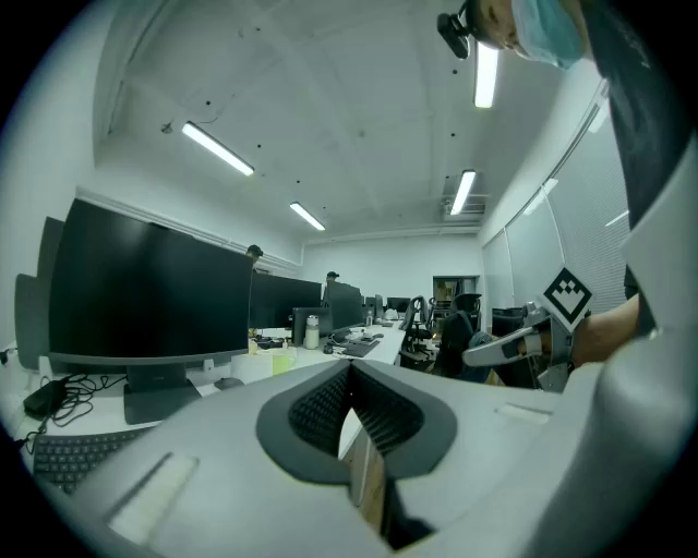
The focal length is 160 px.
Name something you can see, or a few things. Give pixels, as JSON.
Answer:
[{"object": "monitor", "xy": [142, 294]}]

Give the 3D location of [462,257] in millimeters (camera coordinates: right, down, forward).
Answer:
(2954, -526, 3725)

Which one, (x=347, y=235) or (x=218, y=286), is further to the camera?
(x=347, y=235)

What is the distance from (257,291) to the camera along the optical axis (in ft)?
3.293

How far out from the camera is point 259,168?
2.731 m

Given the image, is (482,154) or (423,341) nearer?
(482,154)

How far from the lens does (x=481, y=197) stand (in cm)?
283.4

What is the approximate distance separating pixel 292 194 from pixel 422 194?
10.166ft

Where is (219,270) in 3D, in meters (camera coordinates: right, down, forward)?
(-0.371, -0.021, 0.404)

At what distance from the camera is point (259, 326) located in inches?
38.36

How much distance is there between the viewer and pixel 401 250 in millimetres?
4324

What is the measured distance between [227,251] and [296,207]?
3166 millimetres

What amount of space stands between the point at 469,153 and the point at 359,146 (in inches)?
78.44

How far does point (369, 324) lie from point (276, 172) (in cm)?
339.9

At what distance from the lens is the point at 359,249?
474.6cm

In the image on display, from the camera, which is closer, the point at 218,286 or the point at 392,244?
the point at 218,286

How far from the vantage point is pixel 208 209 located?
2506 mm

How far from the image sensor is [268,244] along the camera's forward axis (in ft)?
13.078
